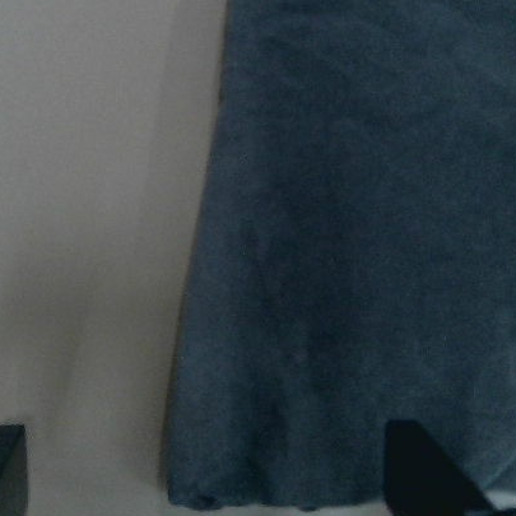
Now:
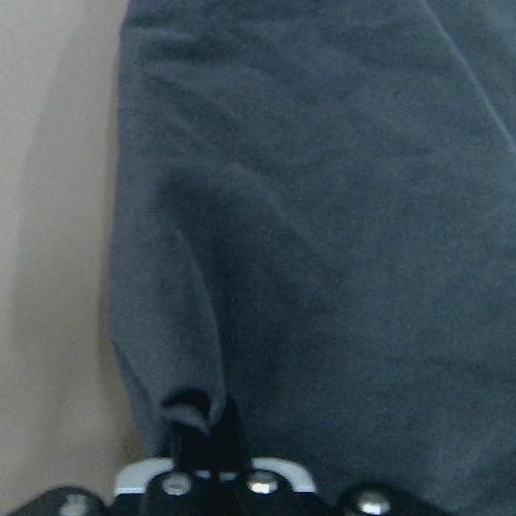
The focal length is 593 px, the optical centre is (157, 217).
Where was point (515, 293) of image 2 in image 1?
out of view
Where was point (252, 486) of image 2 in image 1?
out of view
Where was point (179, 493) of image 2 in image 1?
out of view
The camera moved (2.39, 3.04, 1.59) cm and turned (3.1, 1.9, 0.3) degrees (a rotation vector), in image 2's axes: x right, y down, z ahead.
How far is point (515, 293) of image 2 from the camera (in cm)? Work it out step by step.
Same point in image 1: out of view, so can't triangulate
Depth ≈ 19.6 cm
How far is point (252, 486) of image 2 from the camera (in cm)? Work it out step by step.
Same point in image 1: out of view, so can't triangulate
Depth ≈ 10.7 cm
